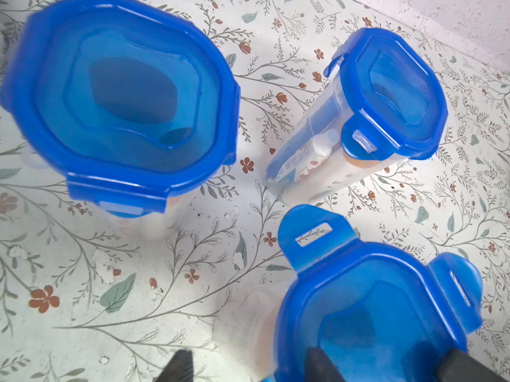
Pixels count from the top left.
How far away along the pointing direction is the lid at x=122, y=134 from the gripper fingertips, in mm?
43 millimetres
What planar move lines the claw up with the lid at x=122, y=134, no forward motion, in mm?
52 millimetres left / 69 millimetres up
